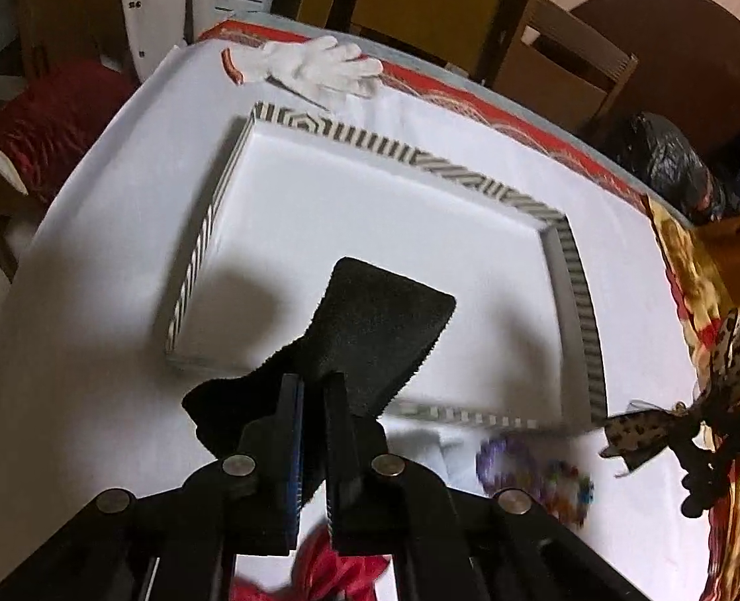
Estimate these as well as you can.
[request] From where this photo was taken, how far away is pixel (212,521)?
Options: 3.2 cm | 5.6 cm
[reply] 5.6 cm
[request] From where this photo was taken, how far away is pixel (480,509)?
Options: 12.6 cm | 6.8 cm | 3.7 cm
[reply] 6.8 cm
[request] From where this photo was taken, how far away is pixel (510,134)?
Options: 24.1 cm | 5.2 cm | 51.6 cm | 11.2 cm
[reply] 51.6 cm
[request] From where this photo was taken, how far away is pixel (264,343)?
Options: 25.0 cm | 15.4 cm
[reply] 25.0 cm
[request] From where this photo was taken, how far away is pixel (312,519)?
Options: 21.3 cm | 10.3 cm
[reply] 21.3 cm
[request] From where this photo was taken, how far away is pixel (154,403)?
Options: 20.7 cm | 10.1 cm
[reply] 20.7 cm
